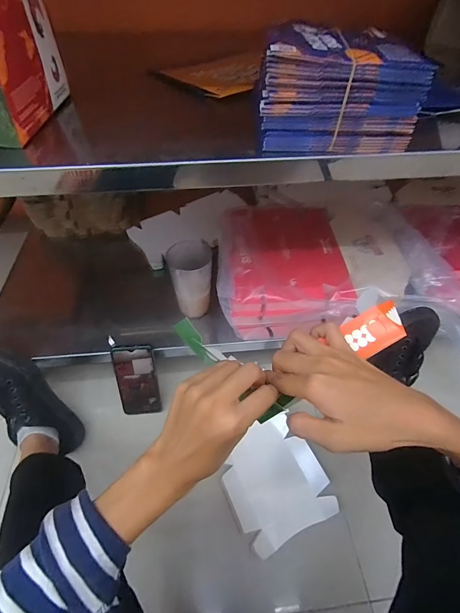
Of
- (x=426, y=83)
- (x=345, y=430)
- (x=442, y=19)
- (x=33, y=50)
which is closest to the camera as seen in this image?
(x=345, y=430)

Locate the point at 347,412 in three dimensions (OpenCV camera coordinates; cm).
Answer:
(8.2, 7.4, 22.5)

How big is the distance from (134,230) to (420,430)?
76.5 cm

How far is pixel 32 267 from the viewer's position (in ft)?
2.517

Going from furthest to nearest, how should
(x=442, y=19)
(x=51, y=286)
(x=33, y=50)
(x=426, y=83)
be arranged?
(x=51, y=286)
(x=442, y=19)
(x=33, y=50)
(x=426, y=83)

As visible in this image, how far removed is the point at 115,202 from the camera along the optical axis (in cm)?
76.2

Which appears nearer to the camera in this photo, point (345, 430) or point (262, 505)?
point (345, 430)

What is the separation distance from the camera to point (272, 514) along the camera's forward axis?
551 mm

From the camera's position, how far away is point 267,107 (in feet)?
1.115

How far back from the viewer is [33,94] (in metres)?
0.362

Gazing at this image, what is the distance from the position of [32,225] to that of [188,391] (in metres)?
0.805

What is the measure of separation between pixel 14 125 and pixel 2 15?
0.300 feet

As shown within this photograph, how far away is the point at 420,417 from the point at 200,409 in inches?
5.95

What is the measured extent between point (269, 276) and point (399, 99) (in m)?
0.354

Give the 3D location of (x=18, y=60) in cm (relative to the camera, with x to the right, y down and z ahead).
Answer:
(-21.7, -25.3, 33.1)

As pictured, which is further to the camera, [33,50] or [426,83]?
[33,50]

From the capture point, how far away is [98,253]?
0.822m

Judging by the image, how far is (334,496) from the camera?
0.555 m

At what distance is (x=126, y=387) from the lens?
0.639m

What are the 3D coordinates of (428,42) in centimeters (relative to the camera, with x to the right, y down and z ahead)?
(36.1, -48.1, 58.6)

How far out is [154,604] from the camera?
1.552 ft

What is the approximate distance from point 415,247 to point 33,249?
876 millimetres
